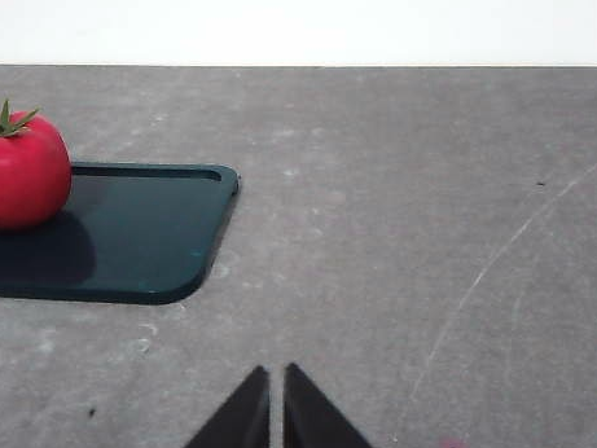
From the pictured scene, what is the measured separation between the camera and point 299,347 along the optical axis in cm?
29.5

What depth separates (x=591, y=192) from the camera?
43.0 centimetres

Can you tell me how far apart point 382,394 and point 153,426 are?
0.105 meters

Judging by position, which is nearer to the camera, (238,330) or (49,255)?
(238,330)

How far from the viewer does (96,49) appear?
2.312 ft

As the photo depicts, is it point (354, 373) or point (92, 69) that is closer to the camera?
point (354, 373)

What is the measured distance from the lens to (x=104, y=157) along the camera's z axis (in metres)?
0.489

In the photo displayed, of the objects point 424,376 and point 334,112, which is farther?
point 334,112

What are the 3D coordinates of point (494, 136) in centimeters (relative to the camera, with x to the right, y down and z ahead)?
(16.8, -7.5, 51.6)

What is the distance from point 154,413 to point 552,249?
10.09 inches

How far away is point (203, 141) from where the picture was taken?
20.18 inches

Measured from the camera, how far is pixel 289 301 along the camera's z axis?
32.7 cm

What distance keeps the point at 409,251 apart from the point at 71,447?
0.221 m

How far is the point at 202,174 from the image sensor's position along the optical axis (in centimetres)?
45.1

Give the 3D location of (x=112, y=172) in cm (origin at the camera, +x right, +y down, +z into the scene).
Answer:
(-14.8, -4.1, 46.0)

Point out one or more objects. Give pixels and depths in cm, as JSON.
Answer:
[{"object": "tray", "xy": [134, 241], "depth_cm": 37.3}, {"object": "tomato", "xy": [5, 175], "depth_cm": 35.1}]

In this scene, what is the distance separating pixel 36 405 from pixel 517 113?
477 mm

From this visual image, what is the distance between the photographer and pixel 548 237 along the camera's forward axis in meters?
0.380
